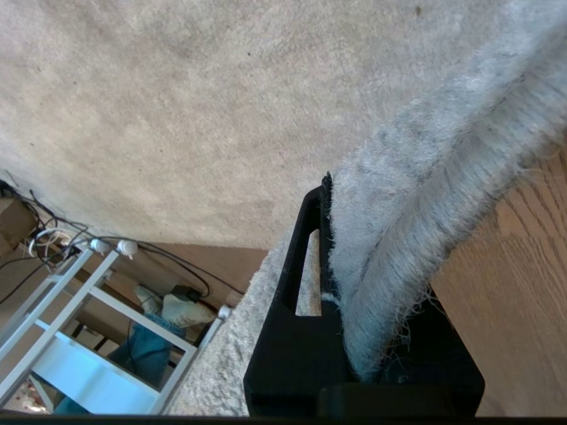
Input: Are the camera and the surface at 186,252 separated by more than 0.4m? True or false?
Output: True.
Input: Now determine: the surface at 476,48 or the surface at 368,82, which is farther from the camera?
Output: The farther one is the surface at 368,82.
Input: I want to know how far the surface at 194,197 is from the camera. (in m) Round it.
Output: Looks like 0.64m.
